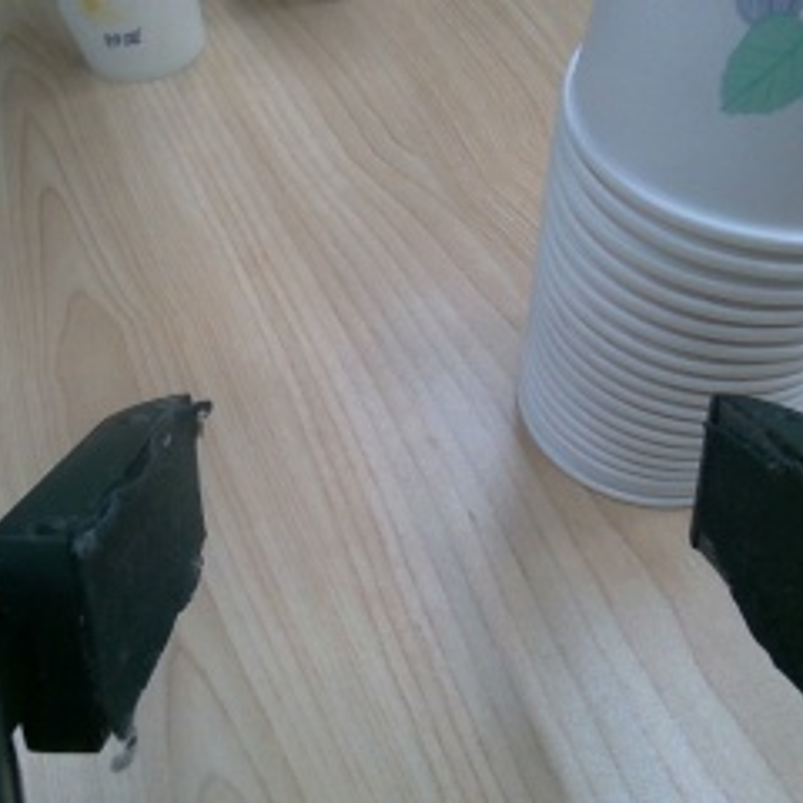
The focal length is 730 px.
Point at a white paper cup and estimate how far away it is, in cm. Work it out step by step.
Position in the image: (138, 38)
Endpoints: (78, 40), (202, 40)
Apparent size = 202 - 78 = 124 px
True size: about 5.0 cm
Distance = focal length * true size / apparent size = 730 * 5.0 / 124 = 29.4 cm
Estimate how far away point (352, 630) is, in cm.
17.6
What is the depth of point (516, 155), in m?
0.267
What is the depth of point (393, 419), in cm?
20.8
